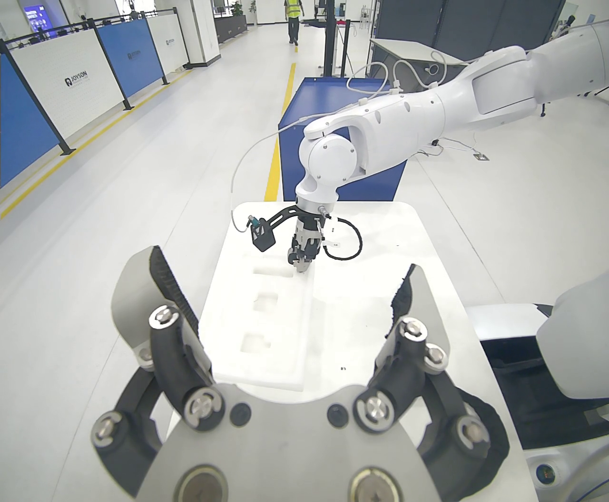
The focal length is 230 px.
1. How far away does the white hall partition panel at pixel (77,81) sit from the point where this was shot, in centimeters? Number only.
255.9
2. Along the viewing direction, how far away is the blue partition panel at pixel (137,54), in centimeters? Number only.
347.3
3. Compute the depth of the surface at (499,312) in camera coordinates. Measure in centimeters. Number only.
76.7
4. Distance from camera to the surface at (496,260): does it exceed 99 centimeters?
yes
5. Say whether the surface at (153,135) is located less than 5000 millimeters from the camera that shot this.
yes
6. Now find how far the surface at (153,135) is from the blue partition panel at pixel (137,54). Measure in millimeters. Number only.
2214
